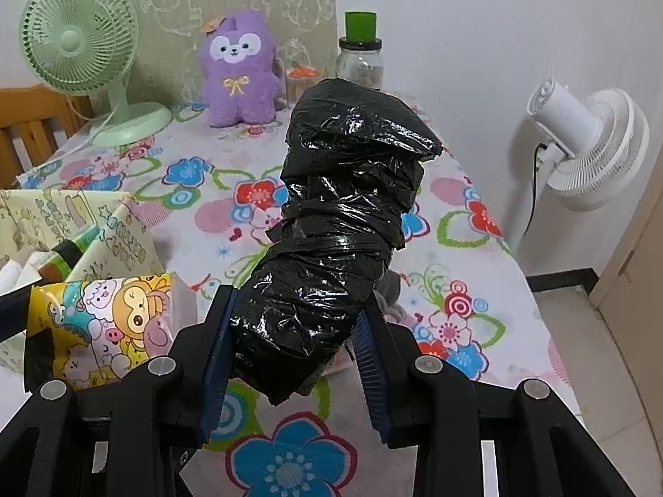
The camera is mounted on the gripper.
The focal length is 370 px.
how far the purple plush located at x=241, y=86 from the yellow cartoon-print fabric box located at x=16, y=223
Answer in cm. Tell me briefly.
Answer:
Just about 41.1 centimeters.
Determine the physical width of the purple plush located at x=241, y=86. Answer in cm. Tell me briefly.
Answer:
I'd say 12.4 centimeters.
